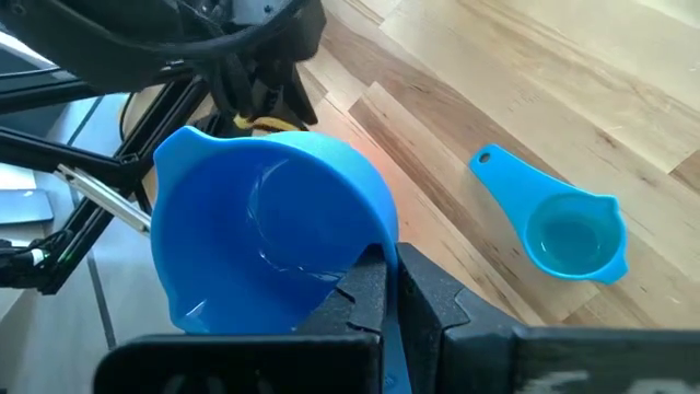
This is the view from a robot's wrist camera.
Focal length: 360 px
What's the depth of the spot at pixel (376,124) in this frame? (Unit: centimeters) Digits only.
37.0
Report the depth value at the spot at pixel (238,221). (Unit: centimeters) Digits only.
13.6
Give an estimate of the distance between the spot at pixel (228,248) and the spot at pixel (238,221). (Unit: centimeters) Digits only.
1.1
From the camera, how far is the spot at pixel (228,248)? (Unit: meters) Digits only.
0.134
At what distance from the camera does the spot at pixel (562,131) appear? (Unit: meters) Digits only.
0.282
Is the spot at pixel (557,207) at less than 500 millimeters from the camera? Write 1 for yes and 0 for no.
1
